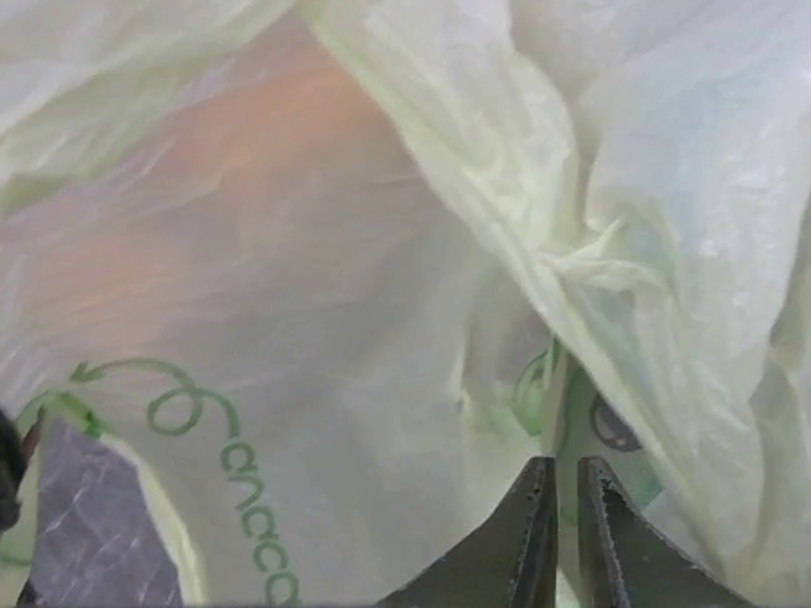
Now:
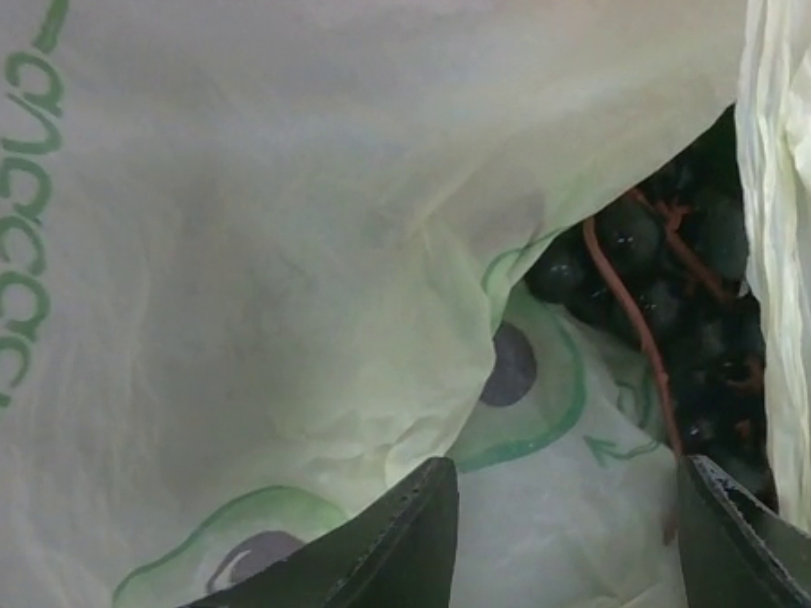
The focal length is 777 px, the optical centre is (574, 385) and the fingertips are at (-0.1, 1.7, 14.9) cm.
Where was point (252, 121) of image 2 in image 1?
[353, 384]
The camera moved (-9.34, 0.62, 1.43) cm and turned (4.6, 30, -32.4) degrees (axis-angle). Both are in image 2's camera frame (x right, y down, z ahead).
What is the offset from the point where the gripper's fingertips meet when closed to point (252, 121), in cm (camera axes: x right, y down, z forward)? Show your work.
Same point in image 1: (353, 384)
Lens distortion: small
Corrected for the turn = (353, 384) rotated by (-4.6, -30, 32.4) degrees = (-160, 153)
Parallax in x = -160 - 252 = -412 px
Pixels from centre = -160 - 574 = -734 px
Depth = (focal length * move right - pixels from centre * move ahead) / parallax = (777 * (-9.34) - (-734) * 1.43) / (-412) = (-7257.18 - (-1049.62)) / (-412) = -6207.56 / (-412) = 15.1 cm
Right of the camera = (x - centre x) * depth / focal length = (252 - 574) * 15.1 / 777 = -6.3 cm
Down from the camera = (y - centre y) * depth / focal length = (121 - 385) * 15.1 / 777 = -5.1 cm
From the fingertips = (right, down, depth) - fingertips = (-6.3, -5.1, 15.1) - (-0.1, 1.7, 14.9) = (-6.2, -6.8, 0.2) cm
Between the fingers? no
